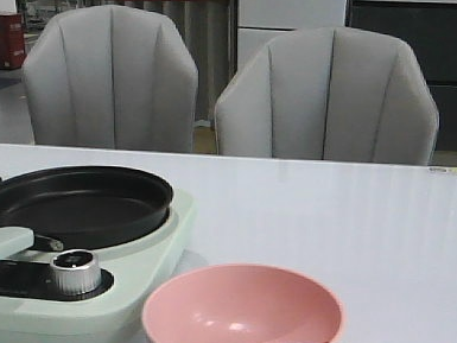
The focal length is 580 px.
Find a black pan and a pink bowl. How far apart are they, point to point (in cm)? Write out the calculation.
Black pan: at (78, 207), depth ≈ 55.1 cm
Pink bowl: at (234, 305), depth ≈ 43.9 cm
Offset across the image ≈ 16.9 cm
Depth offset = 55.1 - 43.9 = 11.2 cm
Total distance = sqrt(offset across the image^2 + depth offset^2) = sqrt(16.9^2 + 11.2^2) = 20.3 cm
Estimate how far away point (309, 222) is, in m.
0.68
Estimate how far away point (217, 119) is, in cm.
127.9
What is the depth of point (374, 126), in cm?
129.7
